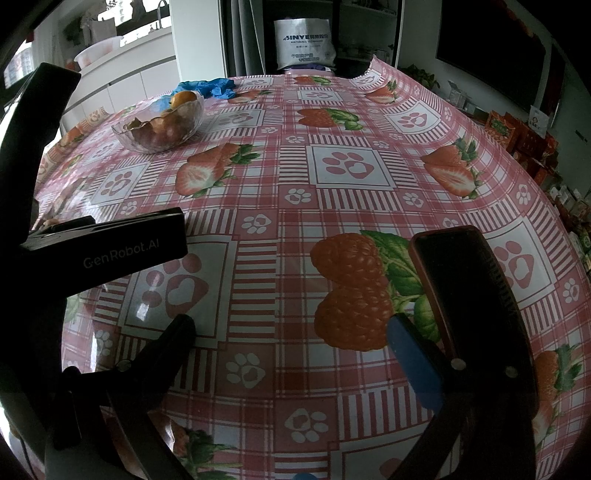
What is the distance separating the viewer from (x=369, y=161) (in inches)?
7.99

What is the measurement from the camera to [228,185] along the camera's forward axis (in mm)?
181

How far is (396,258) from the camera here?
138mm

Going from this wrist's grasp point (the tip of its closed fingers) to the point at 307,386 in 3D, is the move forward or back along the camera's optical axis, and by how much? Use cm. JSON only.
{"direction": "back", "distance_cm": 3.3}

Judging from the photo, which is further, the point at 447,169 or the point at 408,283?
the point at 447,169

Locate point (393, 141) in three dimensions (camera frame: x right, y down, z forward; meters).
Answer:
(0.127, -0.136, 0.233)

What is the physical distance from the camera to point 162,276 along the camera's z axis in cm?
13.1

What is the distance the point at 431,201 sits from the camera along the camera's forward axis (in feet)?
0.563

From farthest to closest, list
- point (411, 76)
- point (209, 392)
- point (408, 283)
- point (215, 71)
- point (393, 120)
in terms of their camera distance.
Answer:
point (411, 76) > point (215, 71) > point (393, 120) > point (408, 283) > point (209, 392)

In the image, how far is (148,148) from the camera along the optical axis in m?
0.216

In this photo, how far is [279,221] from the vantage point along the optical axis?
157 mm

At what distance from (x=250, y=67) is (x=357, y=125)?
1.057 meters

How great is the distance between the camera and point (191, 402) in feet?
0.291

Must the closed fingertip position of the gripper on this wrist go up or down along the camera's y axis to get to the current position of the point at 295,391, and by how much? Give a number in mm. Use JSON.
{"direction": "down", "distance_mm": 30}

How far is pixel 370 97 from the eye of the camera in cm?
33.8

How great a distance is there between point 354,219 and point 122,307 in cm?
17.3

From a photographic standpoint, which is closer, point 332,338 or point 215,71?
point 332,338

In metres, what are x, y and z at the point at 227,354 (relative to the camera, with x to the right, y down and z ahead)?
(-0.032, 0.052, 0.105)

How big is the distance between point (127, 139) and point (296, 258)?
0.244m

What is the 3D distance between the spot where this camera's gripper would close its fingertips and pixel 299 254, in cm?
3.8

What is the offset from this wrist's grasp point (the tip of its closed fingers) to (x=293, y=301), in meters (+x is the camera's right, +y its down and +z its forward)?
(0.001, -0.010, -0.006)

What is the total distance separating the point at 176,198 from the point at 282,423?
0.184 metres

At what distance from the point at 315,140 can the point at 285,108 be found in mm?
122

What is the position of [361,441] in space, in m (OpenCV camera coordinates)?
(0.035, 0.091, 0.077)

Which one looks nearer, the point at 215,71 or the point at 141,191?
the point at 141,191

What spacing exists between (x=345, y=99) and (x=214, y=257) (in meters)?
0.364

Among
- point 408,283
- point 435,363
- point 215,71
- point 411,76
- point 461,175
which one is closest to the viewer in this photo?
point 435,363
